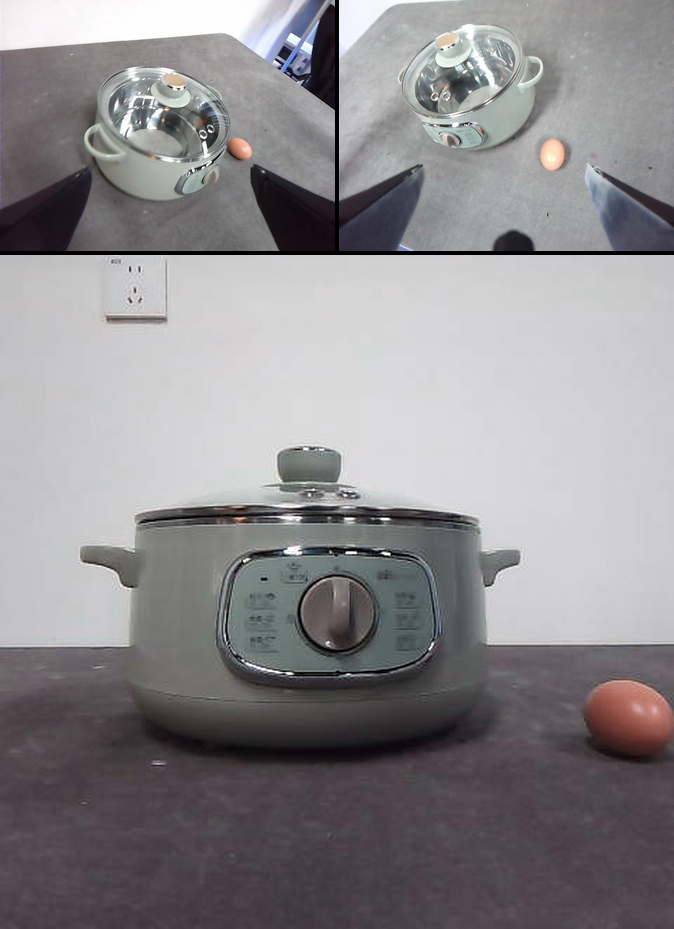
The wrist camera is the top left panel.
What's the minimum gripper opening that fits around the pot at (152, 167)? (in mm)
217mm or so.
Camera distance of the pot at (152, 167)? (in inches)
That's 13.6in.
